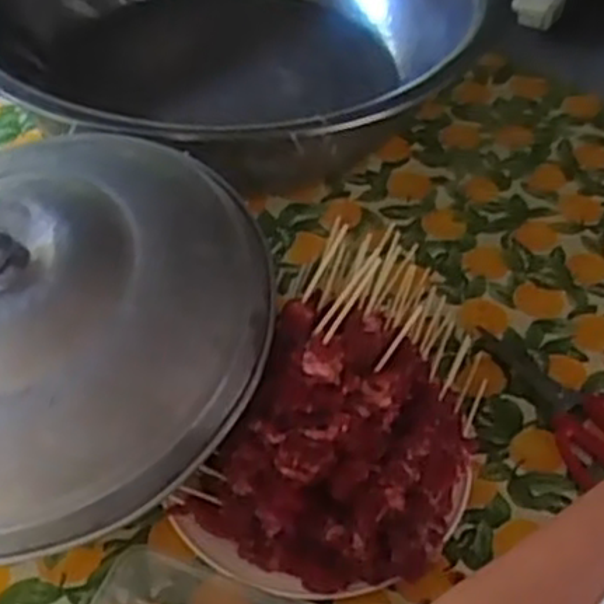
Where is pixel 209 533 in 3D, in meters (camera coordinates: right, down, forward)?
(-0.071, 0.178, 0.717)

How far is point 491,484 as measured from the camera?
0.79m

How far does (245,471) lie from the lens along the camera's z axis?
2.259 feet

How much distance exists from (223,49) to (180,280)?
0.65m

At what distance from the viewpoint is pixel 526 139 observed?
1.14 meters

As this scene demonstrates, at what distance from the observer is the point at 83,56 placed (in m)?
1.15

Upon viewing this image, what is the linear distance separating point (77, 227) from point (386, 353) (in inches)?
9.57

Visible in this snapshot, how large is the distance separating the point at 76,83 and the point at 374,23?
387 millimetres

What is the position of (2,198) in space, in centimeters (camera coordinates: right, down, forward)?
(-22.6, -7.8, 71.2)

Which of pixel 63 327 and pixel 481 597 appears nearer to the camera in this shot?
pixel 481 597

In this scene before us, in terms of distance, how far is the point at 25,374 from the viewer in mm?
623

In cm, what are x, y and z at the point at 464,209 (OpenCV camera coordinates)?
(18.0, -10.2, 104.1)

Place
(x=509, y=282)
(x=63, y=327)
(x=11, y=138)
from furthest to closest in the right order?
(x=11, y=138) → (x=509, y=282) → (x=63, y=327)

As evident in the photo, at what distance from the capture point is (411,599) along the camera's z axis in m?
0.71

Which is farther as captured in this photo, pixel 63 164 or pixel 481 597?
pixel 63 164

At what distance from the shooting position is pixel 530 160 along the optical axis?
1104mm

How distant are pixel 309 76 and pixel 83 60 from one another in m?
0.28

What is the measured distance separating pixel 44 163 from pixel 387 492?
1.222 ft

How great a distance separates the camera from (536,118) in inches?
46.24

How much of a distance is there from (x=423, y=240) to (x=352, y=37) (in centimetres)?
38.0

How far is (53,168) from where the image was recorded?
73.9cm

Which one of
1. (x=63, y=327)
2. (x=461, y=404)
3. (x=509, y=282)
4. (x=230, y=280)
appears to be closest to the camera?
(x=63, y=327)

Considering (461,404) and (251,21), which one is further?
(251,21)
